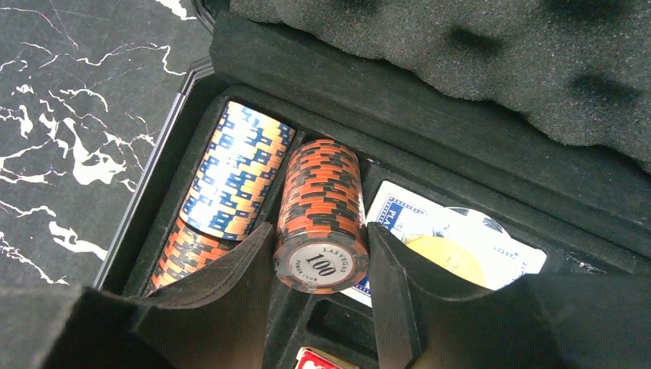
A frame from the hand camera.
Is the black case at <453, 147> less than 13 cm away from the gripper tips or not? Answer: yes
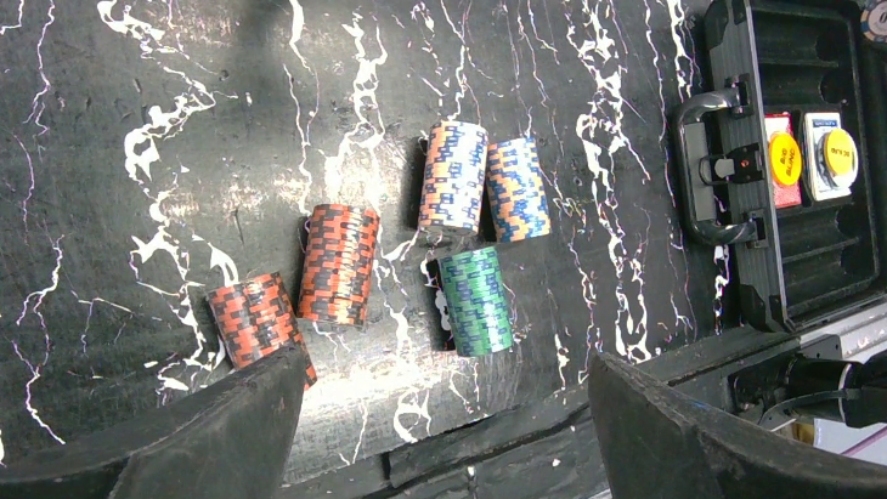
Is the handle at <713, 233> less than 29 cm away from the gripper tips or not? Answer: no
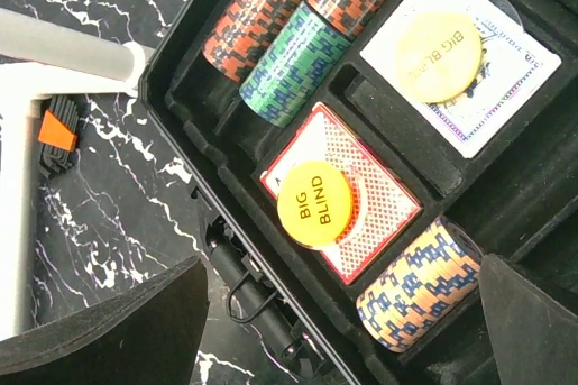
Is the round yellow sticker at <315, 198> less than 27 cm away from the gripper tips or not? Answer: yes
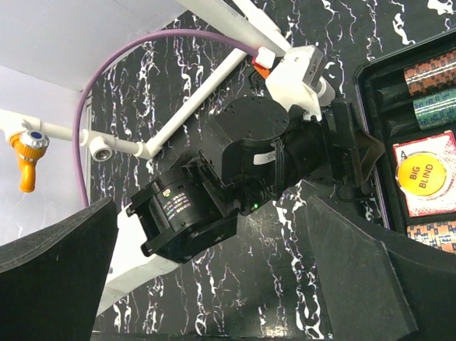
Is the card deck at <450, 200> less than 75 cm away from the gripper tips or not? Answer: yes
